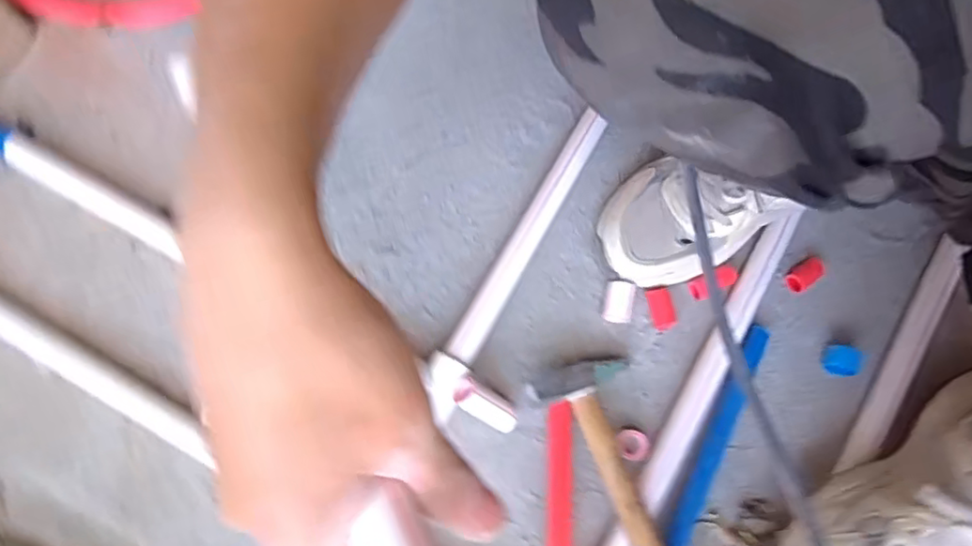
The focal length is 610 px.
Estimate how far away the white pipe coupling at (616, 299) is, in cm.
57.0
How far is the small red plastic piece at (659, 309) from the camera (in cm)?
57.0
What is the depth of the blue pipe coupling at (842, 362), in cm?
56.6
